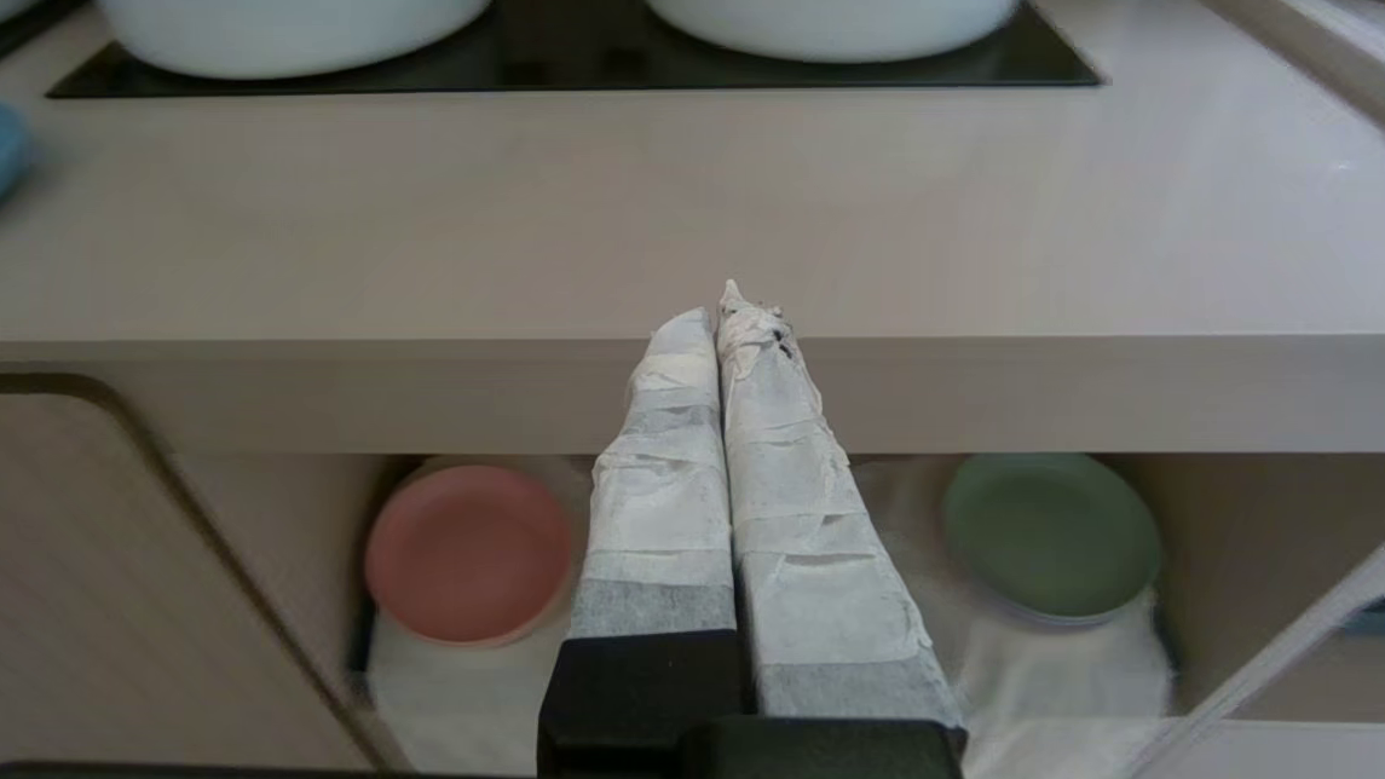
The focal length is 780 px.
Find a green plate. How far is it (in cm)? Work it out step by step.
Location: (1051, 534)
Edges: (944, 535), (1160, 535)
Size in the image = 1160 - 944 = 216 px
Physical size ≈ 19.8 cm
Depth = focal length * physical size / size in the image = 780 * 19.8 / 216 = 71.5 cm
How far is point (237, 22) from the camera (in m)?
0.56
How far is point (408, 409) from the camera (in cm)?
42.1
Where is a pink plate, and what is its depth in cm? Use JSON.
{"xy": [469, 553], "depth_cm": 76.9}
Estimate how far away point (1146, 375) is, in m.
0.40
